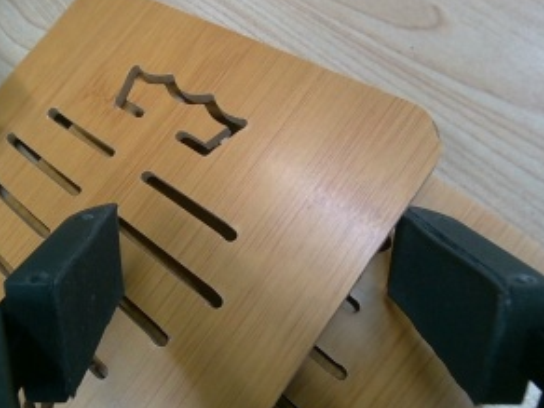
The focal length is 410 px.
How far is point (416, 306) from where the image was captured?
3.35 inches

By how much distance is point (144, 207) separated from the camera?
0.098 m

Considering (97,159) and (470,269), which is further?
(97,159)

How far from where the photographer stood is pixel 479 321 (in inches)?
2.77

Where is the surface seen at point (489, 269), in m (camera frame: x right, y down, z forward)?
(0.035, 0.011, 0.070)

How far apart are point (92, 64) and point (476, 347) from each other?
0.403 feet

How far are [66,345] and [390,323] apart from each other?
0.214ft

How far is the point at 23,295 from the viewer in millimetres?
58

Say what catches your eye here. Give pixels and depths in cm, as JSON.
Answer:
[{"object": "slotted board", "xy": [276, 170], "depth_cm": 9.6}]

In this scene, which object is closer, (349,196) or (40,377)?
(40,377)

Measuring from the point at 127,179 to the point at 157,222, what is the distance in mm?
15

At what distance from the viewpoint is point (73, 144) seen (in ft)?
0.359

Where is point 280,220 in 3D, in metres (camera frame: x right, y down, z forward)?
(0.002, 0.004, 0.093)

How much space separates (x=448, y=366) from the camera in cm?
7.8

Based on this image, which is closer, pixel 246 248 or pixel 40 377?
pixel 40 377

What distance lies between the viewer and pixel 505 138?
0.420 feet

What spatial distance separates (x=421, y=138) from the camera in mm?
94

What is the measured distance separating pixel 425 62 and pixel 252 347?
0.105m
